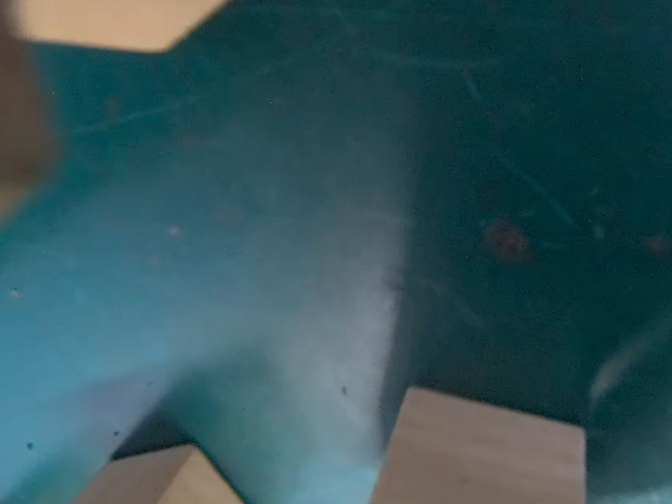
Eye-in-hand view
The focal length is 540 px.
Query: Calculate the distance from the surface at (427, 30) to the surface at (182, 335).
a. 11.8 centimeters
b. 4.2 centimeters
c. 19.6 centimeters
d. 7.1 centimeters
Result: d
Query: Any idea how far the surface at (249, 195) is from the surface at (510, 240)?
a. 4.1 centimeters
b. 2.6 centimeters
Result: a
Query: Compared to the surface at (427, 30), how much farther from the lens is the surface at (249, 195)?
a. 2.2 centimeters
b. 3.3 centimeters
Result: a
